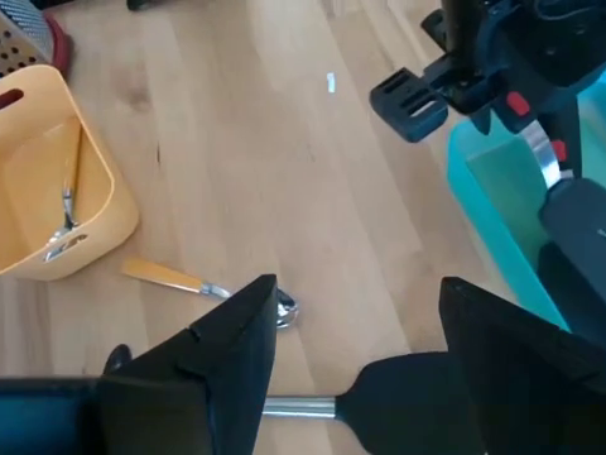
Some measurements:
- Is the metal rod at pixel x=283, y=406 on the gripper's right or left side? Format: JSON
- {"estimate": "left"}
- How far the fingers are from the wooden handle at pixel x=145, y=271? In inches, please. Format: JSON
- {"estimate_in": 14.2}
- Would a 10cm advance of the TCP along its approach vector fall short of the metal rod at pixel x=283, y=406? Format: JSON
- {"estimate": true}
